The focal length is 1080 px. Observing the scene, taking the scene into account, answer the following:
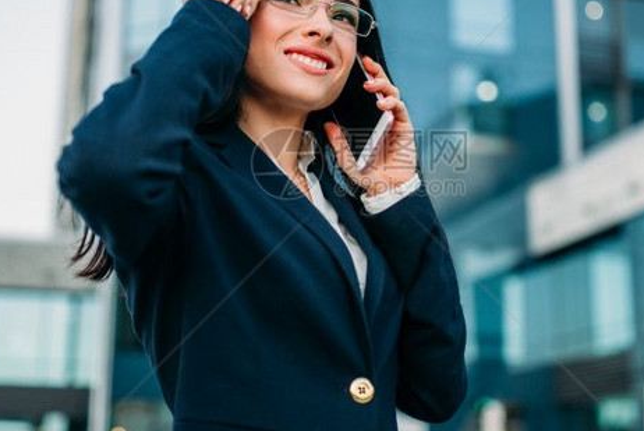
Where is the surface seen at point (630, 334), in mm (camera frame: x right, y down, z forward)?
(7646, 2933, 26596)

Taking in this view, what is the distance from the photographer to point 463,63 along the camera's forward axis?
29896 millimetres

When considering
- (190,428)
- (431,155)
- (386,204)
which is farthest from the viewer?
(431,155)

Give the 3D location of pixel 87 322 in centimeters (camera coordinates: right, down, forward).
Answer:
(-734, 334, 3420)

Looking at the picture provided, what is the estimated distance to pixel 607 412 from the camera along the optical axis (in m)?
27.3

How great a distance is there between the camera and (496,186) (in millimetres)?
29822

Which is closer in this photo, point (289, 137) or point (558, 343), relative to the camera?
point (289, 137)

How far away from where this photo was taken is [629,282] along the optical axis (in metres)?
26.5

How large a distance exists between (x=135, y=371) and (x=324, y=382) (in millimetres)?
30764

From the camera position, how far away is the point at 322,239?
167 cm

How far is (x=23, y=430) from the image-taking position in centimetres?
3654

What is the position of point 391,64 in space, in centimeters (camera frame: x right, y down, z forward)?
(15, -32, 226)

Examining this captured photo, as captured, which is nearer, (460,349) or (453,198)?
(460,349)

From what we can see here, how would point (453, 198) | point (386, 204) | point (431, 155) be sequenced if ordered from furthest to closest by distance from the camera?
point (453, 198) → point (431, 155) → point (386, 204)

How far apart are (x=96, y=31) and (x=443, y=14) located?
570 inches

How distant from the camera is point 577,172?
2715cm

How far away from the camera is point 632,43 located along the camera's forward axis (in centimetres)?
3237

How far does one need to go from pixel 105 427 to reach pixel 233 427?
3057cm

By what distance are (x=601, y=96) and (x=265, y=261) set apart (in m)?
31.6

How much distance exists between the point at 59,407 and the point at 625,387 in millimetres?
16752

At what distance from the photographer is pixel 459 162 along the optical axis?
3.73 m

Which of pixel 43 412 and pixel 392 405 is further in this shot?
pixel 43 412

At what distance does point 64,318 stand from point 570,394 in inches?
621
